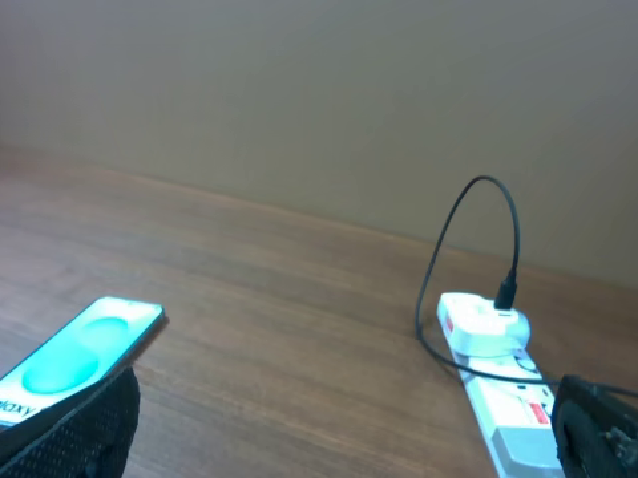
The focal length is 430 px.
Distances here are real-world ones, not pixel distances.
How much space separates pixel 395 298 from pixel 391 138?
23.2 centimetres

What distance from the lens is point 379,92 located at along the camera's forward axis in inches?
22.46

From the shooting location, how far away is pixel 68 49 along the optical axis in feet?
2.36

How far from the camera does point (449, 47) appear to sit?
52.0cm

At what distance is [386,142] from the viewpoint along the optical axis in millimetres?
593

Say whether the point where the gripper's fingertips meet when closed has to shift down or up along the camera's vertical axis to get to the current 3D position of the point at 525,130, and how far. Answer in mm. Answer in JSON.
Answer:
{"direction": "up", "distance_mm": 171}

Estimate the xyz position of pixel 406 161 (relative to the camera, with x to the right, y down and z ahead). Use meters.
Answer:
(0.122, -0.108, 0.593)

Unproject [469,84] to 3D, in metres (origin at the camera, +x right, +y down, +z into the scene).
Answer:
(0.190, -0.195, 0.528)

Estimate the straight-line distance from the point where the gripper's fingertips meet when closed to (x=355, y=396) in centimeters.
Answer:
26.7

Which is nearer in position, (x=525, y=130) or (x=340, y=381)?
(x=340, y=381)

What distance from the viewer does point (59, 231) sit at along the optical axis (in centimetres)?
55.3

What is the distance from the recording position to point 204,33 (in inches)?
24.69

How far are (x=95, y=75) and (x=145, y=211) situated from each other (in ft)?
0.89

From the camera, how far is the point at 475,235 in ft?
1.96

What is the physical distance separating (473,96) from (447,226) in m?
0.18

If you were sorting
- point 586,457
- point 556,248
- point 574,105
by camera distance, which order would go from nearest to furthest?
point 586,457 → point 574,105 → point 556,248

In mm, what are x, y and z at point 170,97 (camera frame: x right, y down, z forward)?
(-229, -221, 686)

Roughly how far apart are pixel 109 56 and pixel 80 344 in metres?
0.52

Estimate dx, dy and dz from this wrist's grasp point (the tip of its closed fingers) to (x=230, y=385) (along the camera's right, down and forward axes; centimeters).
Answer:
(-7.5, 8.2, 25.1)

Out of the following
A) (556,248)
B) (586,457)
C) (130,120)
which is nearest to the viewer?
(586,457)

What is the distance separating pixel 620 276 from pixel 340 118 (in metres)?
0.43

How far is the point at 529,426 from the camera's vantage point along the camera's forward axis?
29.8 centimetres

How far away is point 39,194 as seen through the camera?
65.3 centimetres

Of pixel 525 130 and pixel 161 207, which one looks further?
pixel 161 207

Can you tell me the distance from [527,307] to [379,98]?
12.76 inches

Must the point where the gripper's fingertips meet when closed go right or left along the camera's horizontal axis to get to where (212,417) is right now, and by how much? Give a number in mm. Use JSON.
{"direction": "left", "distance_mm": 83}

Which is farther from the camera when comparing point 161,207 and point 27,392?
point 161,207
